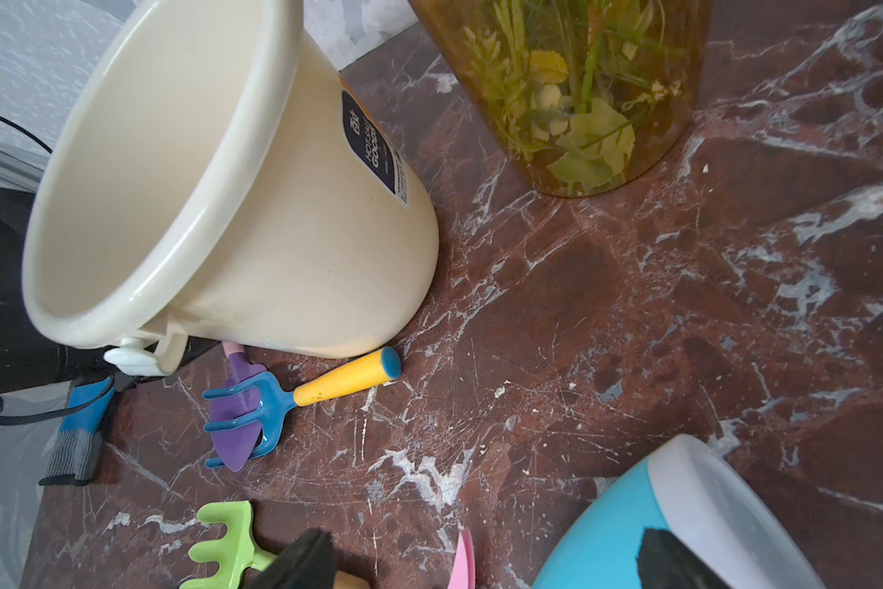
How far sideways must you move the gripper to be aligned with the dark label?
About 7.1 cm to the left.
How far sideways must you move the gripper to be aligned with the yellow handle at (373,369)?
About 9.0 cm to the left.
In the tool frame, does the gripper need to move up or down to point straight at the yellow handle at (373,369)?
It's down in the gripper's frame.
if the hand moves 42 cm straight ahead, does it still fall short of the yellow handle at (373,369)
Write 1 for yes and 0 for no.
0
